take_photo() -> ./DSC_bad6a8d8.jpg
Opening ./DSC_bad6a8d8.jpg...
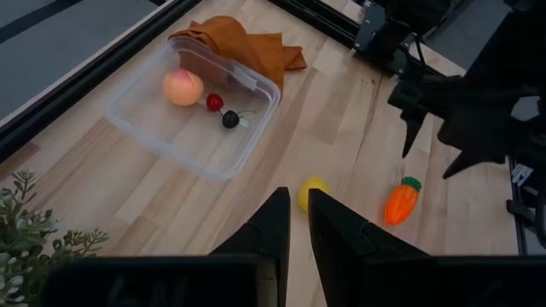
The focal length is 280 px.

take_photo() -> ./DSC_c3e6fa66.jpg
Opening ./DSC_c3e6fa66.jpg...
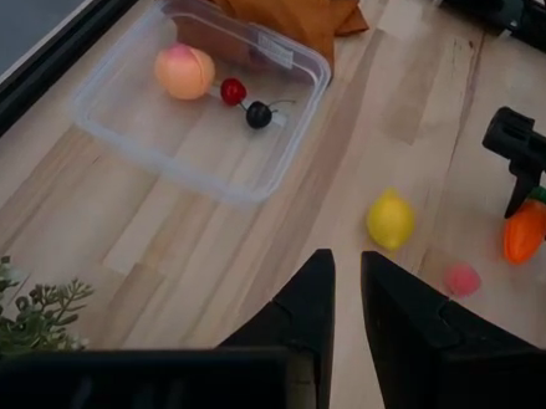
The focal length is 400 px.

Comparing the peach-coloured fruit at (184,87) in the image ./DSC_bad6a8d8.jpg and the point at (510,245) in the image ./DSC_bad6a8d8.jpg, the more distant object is the point at (510,245) in the image ./DSC_bad6a8d8.jpg.
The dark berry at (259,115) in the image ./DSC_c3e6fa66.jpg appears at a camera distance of 0.39 m.
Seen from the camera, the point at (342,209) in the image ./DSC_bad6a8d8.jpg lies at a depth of 0.08 m.
